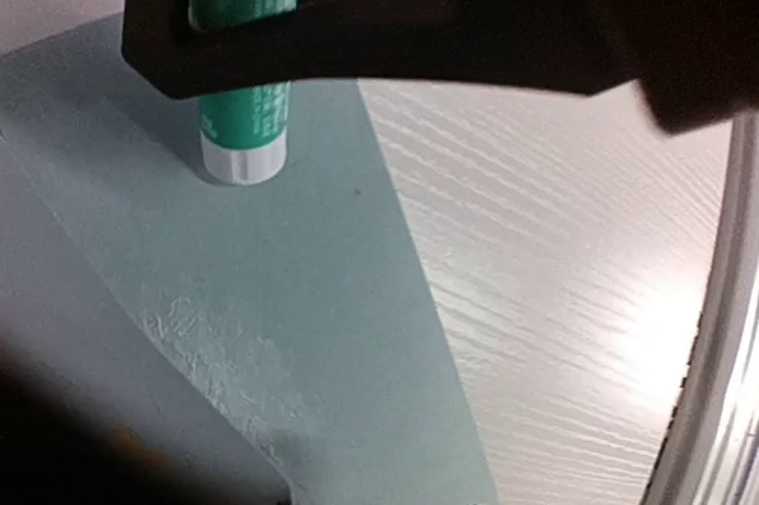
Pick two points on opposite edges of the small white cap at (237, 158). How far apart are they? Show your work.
Actual span ≈ 1.8 cm
Edge pixels: (204, 159), (286, 158)
Span in pixels = sqrt((286 - 204)^2 + (159 - 158)^2) = 82 px
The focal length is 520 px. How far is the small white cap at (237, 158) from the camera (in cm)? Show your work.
Depth = focal length * actual span / span in pixels = 520 * 1.8 / 82 = 11.4 cm
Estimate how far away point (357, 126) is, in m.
0.14
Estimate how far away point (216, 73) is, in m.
0.08
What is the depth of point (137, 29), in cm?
7.4
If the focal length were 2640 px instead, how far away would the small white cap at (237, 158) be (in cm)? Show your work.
Depth = focal length * actual span / span in pixels = 2640 * 1.8 / 82 = 58.0 cm
